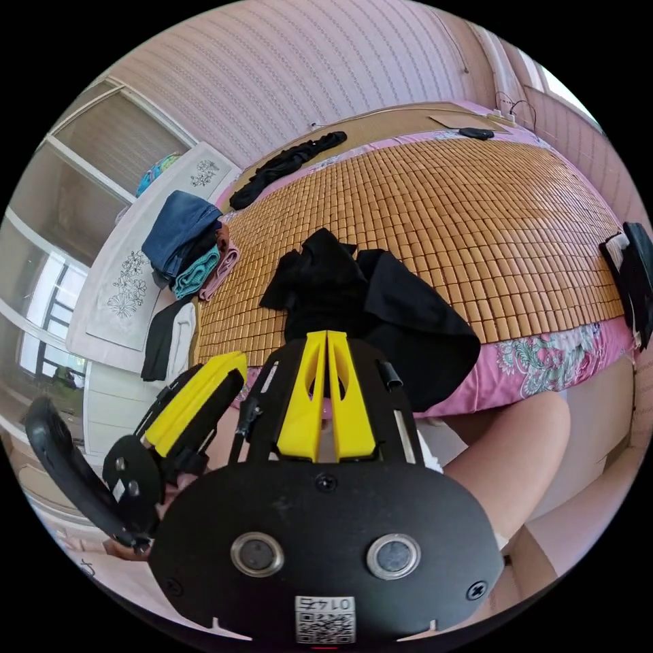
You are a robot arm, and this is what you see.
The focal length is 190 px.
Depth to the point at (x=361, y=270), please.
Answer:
379 mm
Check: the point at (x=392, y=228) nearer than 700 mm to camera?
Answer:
Yes
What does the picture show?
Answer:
A fisheye view of a black and yellow gripper in front of a bed with a tiled brown mat, a crumpled black garment and piles of folded clothes.
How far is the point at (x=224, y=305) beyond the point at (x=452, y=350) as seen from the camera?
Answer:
352 mm
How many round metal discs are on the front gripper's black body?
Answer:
Two
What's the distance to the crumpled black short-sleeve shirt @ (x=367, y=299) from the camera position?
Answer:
324 mm
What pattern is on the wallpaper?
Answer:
Vertical stripes
